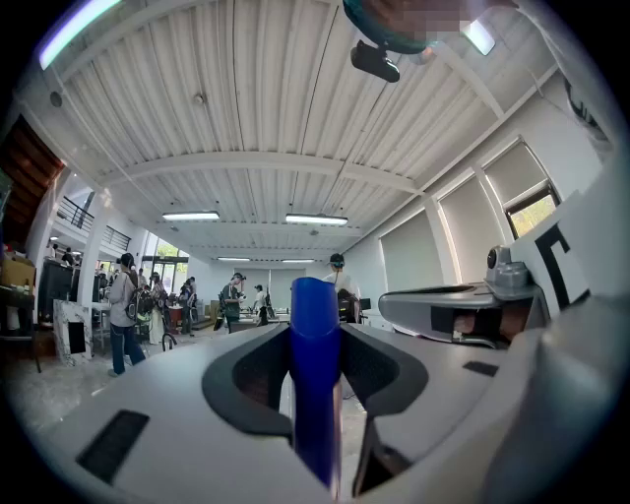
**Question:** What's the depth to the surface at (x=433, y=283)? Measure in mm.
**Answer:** Measured from the camera, the surface at (x=433, y=283) is 2242mm away.

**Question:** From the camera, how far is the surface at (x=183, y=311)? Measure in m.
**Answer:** Measured from the camera, the surface at (x=183, y=311) is 3.522m away.

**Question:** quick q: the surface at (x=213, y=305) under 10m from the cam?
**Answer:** yes

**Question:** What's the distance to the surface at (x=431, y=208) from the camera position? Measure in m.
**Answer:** The depth of the surface at (x=431, y=208) is 2.119m.

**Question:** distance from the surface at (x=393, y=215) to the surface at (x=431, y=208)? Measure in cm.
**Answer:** The actual distance between the surface at (x=393, y=215) and the surface at (x=431, y=208) is close to 101.3cm.

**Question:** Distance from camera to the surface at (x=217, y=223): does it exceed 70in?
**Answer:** yes

